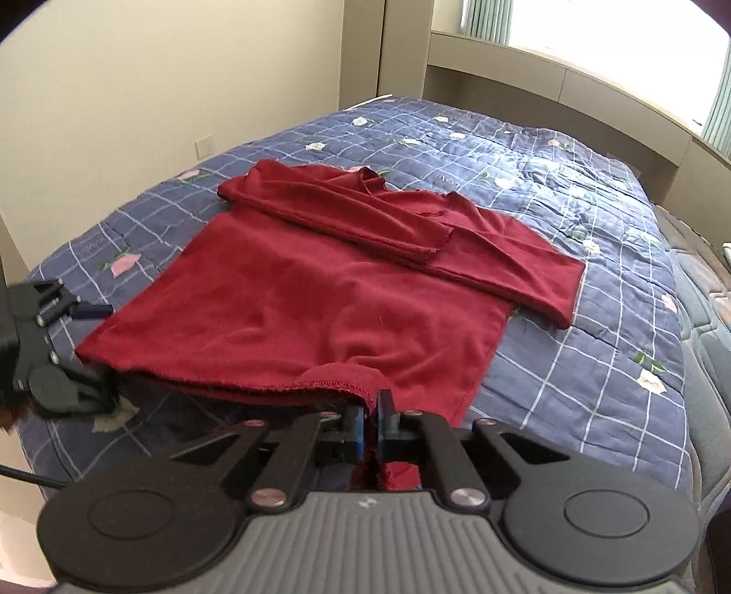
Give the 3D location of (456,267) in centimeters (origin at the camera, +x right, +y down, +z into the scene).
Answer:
(10.2, -5.9, 38.6)

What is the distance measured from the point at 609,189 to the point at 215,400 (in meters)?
0.941

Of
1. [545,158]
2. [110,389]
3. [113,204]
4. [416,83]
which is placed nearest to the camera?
[110,389]

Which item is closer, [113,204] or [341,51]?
[113,204]

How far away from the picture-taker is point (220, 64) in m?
1.021

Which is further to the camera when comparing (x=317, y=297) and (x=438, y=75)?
(x=438, y=75)

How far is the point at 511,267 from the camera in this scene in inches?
14.80

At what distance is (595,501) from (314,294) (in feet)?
1.033

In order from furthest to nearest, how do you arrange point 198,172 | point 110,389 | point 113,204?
point 113,204 → point 198,172 → point 110,389

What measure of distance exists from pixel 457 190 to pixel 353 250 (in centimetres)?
27.6

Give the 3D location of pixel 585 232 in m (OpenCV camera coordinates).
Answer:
(0.382, -0.151, 0.498)

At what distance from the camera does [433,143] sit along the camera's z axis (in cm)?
73.0

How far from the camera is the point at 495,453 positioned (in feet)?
0.239

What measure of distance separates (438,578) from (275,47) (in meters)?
1.786

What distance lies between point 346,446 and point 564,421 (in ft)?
0.853

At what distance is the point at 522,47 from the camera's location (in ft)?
4.605

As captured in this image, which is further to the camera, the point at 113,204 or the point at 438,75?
the point at 438,75

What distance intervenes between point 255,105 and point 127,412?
1.546 meters

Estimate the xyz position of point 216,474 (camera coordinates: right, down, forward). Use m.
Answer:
(-0.032, 0.033, 0.061)

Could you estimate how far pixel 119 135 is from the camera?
33.31 inches

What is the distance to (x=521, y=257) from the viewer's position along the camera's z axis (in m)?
0.397

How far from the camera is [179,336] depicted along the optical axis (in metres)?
0.298

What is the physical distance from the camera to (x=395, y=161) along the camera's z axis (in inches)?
24.33
